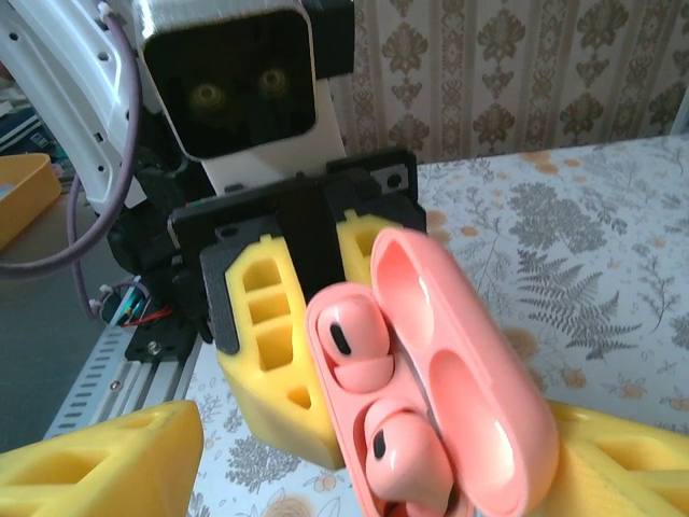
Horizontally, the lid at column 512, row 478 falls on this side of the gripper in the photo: right
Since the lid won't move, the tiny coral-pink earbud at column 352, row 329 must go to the right in the image to meet it.
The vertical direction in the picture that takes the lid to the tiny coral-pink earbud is up.
